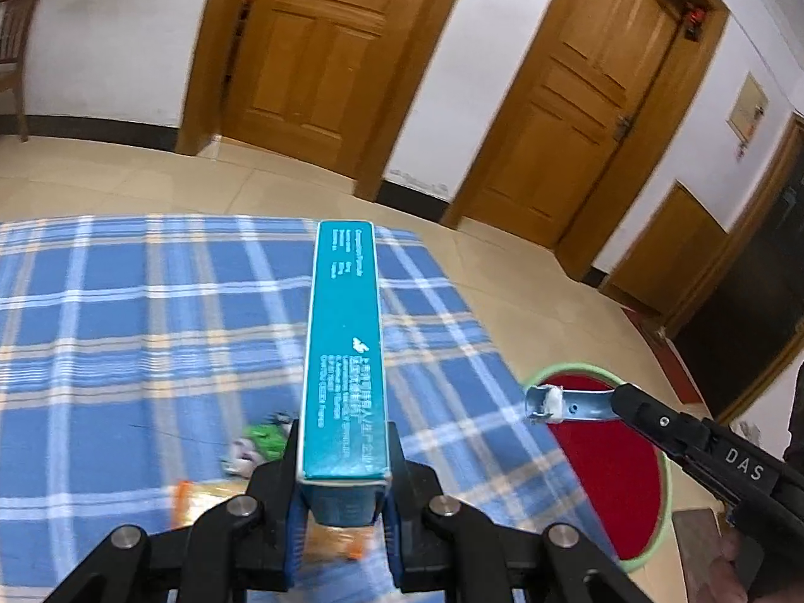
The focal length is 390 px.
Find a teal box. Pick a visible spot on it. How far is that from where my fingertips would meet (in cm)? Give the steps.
Where the fingertips would meet: pixel (348, 434), depth: about 13.1 cm
Teal box: pixel (344, 475), depth: about 7.6 cm
Ahead = object depth - fingertip depth = 7.6 - 13.1 = -5.5 cm
Right of the fingertips: about -0.1 cm
Down from the fingertips: about -0.5 cm
Total distance = sqrt(ahead^2 + right^2 + down^2) = sqrt((-5.5)^2 + (-0.1)^2 + (-0.5)^2) = 5.5 cm
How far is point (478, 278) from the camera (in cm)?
159.7
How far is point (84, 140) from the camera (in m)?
1.478
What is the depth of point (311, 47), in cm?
147.6
